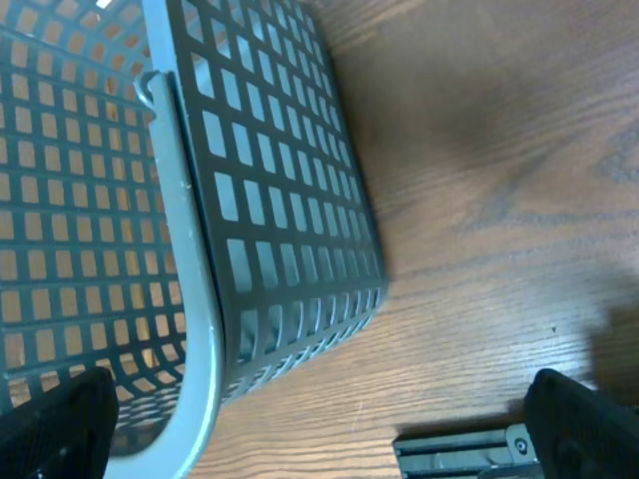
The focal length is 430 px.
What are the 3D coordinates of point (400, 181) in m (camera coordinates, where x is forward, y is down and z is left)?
(0.415, -0.055, -0.077)

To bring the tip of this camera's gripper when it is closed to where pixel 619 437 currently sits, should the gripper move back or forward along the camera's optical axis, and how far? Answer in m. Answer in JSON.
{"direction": "back", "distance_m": 0.030}

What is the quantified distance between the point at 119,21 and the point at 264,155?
0.270 metres

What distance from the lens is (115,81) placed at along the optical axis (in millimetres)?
440

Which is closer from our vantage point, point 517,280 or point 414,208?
point 517,280

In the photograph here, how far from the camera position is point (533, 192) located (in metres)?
0.353

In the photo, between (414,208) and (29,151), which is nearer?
(29,151)

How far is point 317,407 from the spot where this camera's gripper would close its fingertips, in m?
0.385

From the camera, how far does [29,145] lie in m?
0.340

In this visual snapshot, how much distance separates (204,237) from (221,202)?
27 millimetres

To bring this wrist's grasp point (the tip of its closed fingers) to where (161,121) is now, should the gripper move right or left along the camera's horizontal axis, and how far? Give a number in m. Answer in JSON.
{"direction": "left", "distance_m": 0.065}

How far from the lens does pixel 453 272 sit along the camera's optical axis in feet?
1.261

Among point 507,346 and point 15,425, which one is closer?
point 15,425

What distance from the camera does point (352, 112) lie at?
445mm

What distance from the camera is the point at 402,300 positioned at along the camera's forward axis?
40.8cm

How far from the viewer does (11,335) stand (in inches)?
11.04

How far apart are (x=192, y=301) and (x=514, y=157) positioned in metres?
0.304

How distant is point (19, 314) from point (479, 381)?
35.7cm

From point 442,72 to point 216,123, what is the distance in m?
0.264

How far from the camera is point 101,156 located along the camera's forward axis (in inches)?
15.80

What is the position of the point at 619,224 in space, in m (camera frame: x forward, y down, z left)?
(0.321, -0.011, -0.224)

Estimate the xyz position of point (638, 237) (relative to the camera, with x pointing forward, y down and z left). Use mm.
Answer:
(314, -1, -233)

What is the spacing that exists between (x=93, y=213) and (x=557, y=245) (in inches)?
15.15

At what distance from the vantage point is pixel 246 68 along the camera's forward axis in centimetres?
27.3

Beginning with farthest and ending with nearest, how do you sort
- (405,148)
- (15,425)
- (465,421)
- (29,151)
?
1. (405,148)
2. (465,421)
3. (29,151)
4. (15,425)

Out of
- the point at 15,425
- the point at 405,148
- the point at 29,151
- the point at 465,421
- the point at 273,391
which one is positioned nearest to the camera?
the point at 15,425

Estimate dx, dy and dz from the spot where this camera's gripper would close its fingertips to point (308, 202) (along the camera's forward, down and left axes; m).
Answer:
(0.192, -0.058, 0.006)
